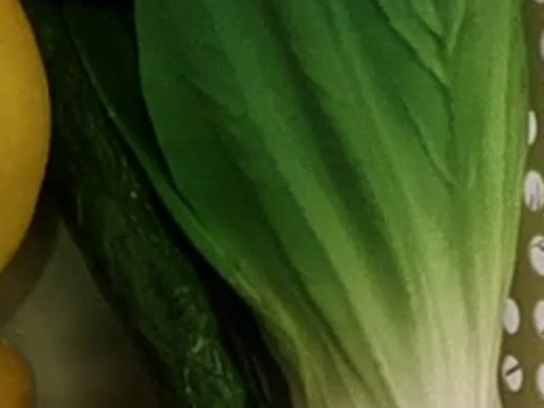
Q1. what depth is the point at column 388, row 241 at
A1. ~12.5 cm

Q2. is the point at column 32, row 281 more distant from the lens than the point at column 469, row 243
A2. yes

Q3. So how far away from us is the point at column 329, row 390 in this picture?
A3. ~13.3 cm

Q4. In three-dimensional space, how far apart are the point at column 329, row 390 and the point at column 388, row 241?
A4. ~3.1 cm

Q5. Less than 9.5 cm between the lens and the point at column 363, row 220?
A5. no

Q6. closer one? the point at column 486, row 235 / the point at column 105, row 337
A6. the point at column 486, row 235

